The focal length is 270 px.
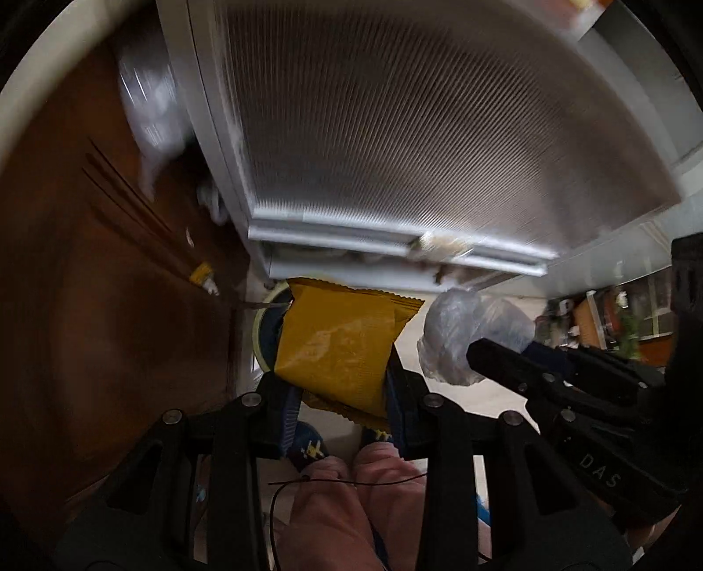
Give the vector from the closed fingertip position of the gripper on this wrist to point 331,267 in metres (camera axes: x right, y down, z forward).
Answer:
(-0.036, -0.061, 0.523)

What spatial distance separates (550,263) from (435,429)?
0.533 meters

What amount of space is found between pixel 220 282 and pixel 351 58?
0.440 m

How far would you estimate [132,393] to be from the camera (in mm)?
173

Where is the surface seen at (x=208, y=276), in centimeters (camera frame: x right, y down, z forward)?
(-21.4, -0.2, 38.5)

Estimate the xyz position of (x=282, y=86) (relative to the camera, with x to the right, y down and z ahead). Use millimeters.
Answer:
(-43, -128, 145)

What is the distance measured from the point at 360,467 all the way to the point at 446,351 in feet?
1.855

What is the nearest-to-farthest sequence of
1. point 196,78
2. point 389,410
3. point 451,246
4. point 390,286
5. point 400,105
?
1. point 389,410
2. point 196,78
3. point 400,105
4. point 451,246
5. point 390,286

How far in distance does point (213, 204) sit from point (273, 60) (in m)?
0.229

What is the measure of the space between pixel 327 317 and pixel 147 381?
0.753 feet

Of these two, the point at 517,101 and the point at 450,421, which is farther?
the point at 517,101

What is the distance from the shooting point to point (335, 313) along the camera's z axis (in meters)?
0.113

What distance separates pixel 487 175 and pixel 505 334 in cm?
16.1

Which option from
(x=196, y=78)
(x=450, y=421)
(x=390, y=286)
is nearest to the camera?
(x=450, y=421)

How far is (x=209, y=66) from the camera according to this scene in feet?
0.365

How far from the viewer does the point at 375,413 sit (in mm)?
95

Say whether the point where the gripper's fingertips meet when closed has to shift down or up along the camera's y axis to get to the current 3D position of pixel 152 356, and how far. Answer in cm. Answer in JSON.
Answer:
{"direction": "down", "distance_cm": 4.6}

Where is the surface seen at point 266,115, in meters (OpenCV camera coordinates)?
(-0.061, -0.124, 0.175)

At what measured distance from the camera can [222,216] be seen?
1.106 ft

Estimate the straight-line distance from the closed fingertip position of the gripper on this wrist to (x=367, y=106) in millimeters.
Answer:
159

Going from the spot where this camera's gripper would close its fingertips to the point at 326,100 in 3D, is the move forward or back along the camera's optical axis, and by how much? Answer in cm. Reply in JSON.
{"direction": "forward", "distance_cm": 2.8}

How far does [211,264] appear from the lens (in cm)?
39.7

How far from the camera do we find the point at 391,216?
0.326 meters

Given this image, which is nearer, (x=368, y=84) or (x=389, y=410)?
(x=389, y=410)

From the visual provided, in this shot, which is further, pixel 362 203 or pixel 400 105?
pixel 362 203

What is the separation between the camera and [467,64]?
10.8 cm

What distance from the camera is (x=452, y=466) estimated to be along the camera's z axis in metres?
0.049
